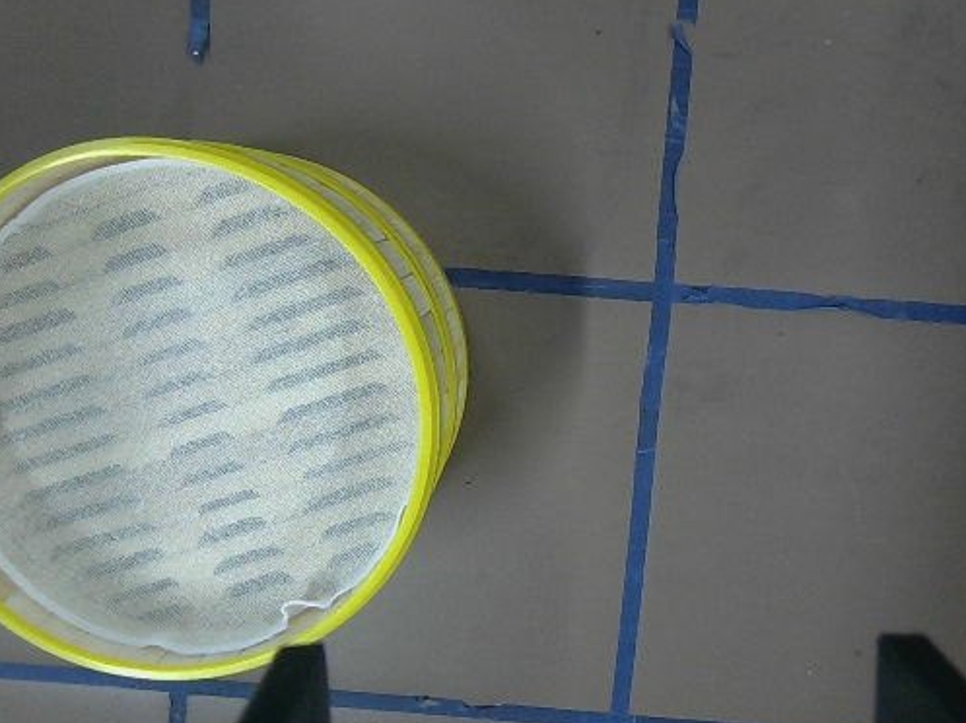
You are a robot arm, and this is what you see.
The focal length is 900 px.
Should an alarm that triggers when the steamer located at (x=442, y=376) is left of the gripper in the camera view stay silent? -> No.
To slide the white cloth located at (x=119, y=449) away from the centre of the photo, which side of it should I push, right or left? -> Right.
